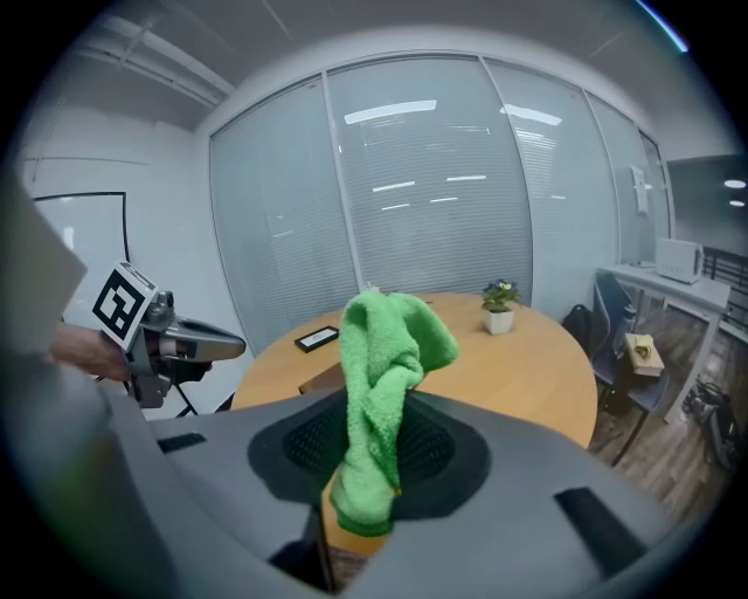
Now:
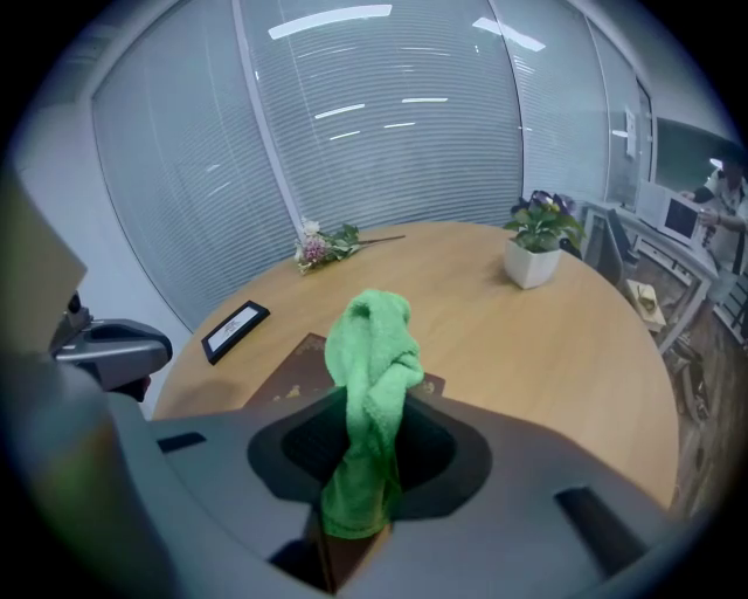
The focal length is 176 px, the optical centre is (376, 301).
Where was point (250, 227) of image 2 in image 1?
[327, 277]
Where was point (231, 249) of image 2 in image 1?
[309, 289]
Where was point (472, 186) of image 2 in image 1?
[490, 265]
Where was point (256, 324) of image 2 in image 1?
[336, 336]
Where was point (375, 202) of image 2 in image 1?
[416, 274]
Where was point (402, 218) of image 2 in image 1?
[435, 287]
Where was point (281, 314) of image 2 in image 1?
hidden
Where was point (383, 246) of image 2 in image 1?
hidden
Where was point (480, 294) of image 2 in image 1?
[465, 334]
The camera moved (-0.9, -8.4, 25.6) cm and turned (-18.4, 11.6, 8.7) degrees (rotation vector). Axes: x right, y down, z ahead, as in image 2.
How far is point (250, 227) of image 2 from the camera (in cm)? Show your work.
Match in image 1: (327, 277)
Lens distortion: too large to triangulate
Depth ≈ 62.9 cm
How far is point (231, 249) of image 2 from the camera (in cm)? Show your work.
Match in image 1: (309, 289)
Lens distortion: too large to triangulate
Depth ≈ 66.1 cm
